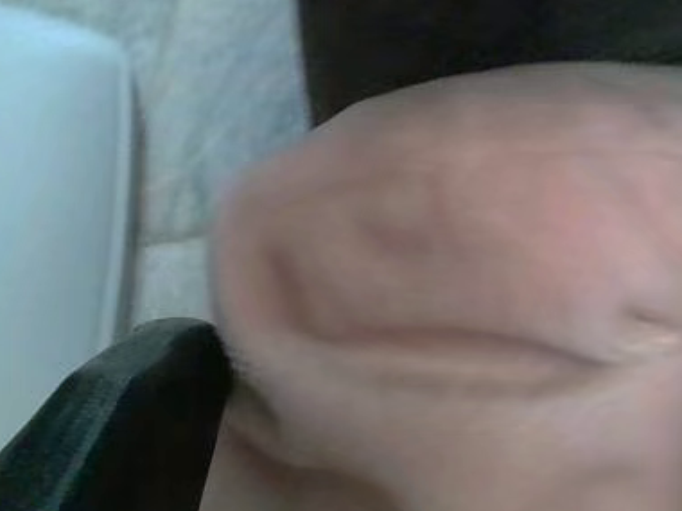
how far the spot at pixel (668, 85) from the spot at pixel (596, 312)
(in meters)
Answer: approximately 0.032 meters
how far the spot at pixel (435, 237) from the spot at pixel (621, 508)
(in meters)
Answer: approximately 0.036 meters
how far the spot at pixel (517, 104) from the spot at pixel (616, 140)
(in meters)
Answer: approximately 0.012 meters
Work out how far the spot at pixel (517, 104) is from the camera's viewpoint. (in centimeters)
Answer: approximately 8.2 centimeters
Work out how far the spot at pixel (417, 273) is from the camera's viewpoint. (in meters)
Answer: approximately 0.078 meters
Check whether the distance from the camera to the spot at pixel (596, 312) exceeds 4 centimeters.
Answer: yes
